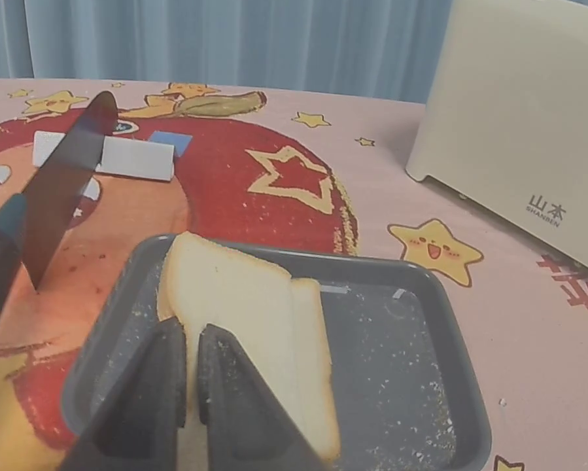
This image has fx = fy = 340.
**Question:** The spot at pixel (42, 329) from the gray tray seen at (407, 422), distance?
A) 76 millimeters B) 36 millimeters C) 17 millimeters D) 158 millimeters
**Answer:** D

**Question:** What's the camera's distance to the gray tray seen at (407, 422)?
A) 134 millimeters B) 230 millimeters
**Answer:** A

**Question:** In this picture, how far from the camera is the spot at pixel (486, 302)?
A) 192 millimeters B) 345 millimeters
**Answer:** A

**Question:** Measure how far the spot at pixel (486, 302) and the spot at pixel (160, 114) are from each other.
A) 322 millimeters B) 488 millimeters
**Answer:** A

